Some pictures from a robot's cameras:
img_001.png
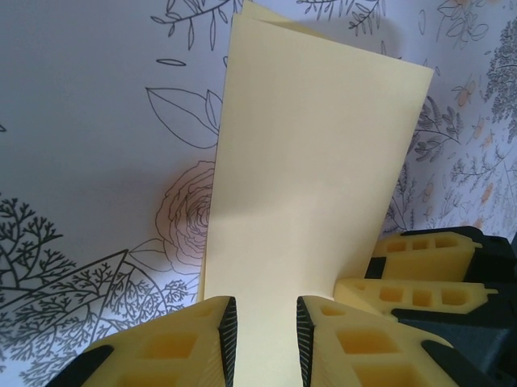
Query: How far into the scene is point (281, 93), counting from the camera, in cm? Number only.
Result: 10.7
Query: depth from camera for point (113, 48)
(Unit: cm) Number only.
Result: 7.3
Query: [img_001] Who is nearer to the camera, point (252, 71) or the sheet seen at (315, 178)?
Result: point (252, 71)
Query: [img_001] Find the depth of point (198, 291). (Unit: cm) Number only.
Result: 11.3
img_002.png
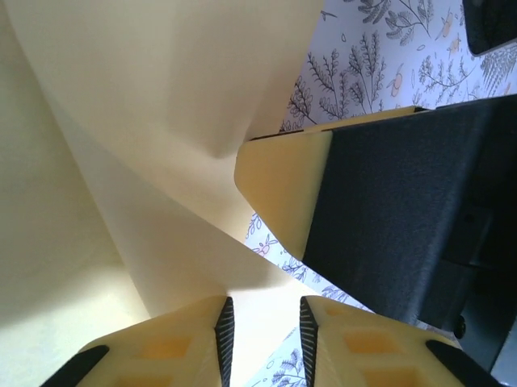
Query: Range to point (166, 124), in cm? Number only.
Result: 9.4
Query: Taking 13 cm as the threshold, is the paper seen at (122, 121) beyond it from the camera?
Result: Nope.
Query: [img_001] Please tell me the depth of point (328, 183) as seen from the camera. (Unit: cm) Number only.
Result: 13.5
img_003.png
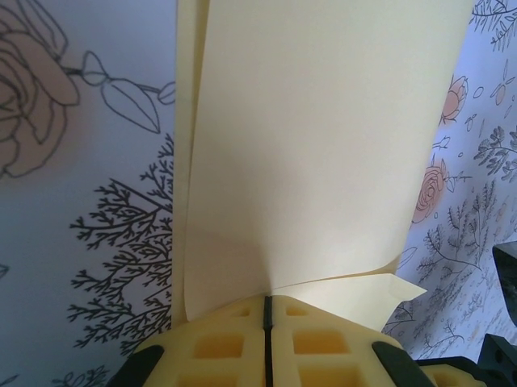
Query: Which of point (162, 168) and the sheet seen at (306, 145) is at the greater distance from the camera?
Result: sheet seen at (306, 145)
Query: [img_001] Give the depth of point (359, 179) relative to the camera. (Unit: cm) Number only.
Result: 14.3
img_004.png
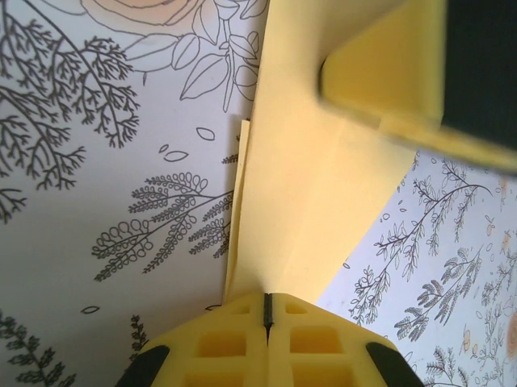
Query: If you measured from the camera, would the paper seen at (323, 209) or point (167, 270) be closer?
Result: point (167, 270)
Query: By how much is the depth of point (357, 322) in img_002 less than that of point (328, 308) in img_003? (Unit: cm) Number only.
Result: 4.5
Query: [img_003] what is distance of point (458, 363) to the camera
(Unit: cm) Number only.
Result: 15.4
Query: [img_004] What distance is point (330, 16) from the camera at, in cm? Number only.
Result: 10.6
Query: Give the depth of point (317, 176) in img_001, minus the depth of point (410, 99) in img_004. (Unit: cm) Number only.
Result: 5.0
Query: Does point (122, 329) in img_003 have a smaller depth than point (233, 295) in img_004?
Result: Yep.
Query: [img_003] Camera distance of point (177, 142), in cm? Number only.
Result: 6.2
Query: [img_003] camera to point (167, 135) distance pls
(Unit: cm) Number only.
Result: 6.1
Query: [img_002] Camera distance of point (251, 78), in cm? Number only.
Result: 11.0
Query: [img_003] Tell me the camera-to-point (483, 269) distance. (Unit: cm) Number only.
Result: 23.3
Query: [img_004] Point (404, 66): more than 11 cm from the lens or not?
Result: Nope.
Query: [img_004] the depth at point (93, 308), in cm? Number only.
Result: 6.8
